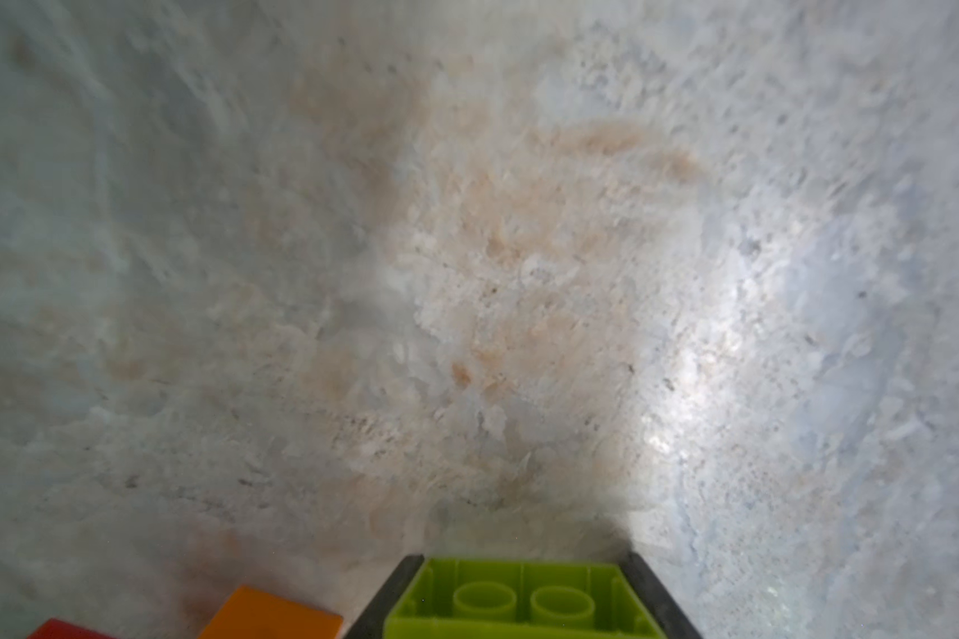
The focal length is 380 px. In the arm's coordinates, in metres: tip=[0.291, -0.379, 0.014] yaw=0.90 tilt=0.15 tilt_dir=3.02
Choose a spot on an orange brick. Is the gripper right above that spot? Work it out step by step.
Orange brick: pixel (267, 633)
Going straight down, the gripper lands at: (524, 565)
Error right in the image ≈ -0.066 m
Error up in the image ≈ -0.017 m
Image right, in the arm's axes = (cos(yaw), sin(yaw)) = (cos(0.90), sin(0.90)) = (0.622, 0.783)
Image up, in the arm's axes = (-sin(yaw), cos(yaw)) = (-0.783, 0.622)
Move = error right × image right + error up × image up = -0.066 × (0.622, 0.783) + (-0.017) × (-0.783, 0.622) = (-0.028, -0.062) m
New position = tip + move = (0.291, -0.379) + (-0.028, -0.062) = (0.263, -0.441) m
Distance to move = √((-0.028)² + (-0.062)²) = 0.068 m
Lined up (within 0.02 m)? 0.068 ≥ 0.02, so no
